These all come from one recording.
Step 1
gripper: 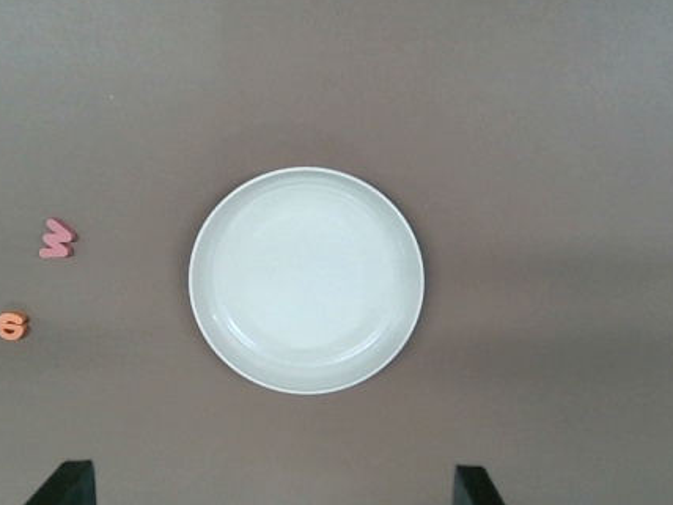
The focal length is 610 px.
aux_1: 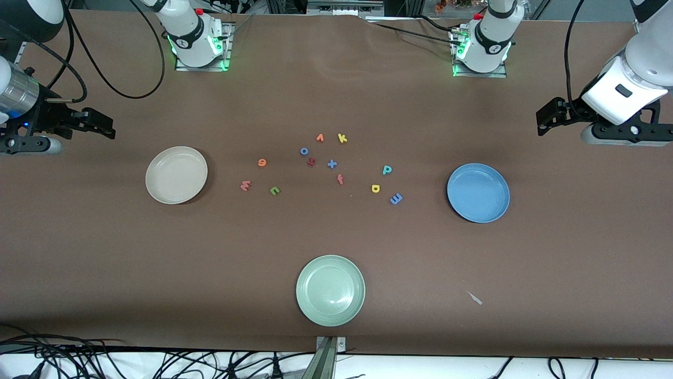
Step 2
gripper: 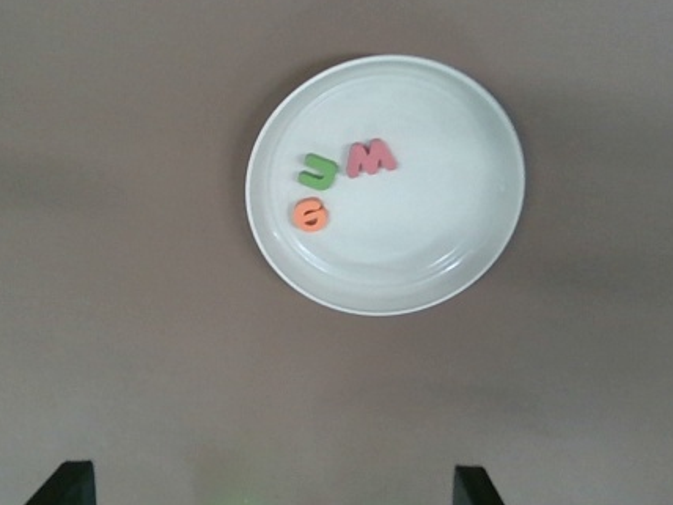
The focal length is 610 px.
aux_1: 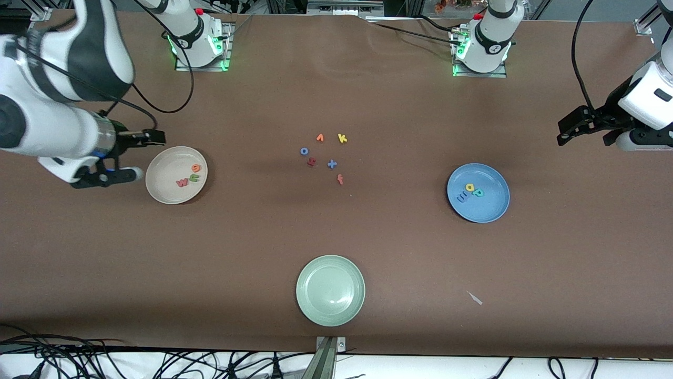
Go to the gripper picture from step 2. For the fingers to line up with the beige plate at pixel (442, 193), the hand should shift 10.5 centimeters right.
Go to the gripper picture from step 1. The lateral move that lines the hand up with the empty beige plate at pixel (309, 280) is 0.5 centimeters right.
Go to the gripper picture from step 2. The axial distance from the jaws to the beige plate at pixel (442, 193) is 29.9 centimeters.
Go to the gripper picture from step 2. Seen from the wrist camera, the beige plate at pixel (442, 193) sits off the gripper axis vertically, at 7.4 centimeters up.
